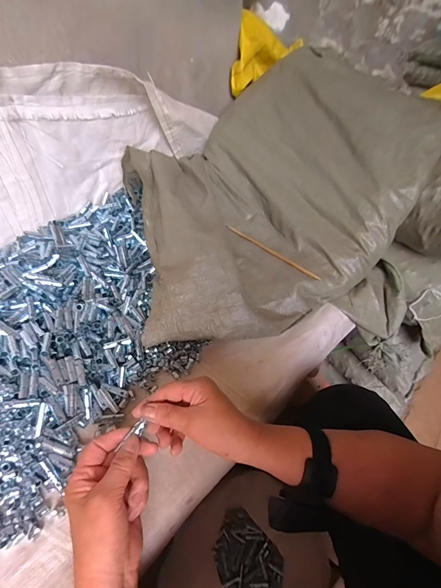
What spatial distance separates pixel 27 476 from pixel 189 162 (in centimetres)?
62.4

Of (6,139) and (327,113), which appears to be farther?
(327,113)

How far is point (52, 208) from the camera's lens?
0.596 meters

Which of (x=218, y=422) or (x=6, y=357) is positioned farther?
(x=6, y=357)

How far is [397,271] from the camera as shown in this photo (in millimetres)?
669

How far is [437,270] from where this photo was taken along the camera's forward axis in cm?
70.3

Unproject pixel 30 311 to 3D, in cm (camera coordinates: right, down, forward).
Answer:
(-30.9, 2.8, 49.6)

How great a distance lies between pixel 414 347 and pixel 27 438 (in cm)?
87.1

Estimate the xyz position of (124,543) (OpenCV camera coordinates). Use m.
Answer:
(-0.088, 0.230, 0.282)

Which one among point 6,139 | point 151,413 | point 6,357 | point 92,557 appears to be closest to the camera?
point 92,557

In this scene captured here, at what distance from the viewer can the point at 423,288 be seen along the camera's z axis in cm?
69.1

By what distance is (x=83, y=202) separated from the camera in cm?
63.9

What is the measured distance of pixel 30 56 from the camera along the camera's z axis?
0.453 m

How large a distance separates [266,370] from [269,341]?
5.6 cm

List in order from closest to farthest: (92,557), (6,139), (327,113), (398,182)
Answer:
(92,557) → (6,139) → (398,182) → (327,113)

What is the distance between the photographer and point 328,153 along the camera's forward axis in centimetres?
60.9

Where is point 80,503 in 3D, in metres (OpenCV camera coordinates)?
(-0.132, 0.198, 0.289)

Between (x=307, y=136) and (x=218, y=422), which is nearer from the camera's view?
(x=218, y=422)

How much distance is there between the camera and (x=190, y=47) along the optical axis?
626 mm

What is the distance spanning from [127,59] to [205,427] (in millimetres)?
625

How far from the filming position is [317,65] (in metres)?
0.668

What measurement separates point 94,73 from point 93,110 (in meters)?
0.066

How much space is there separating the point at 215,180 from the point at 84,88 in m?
0.290
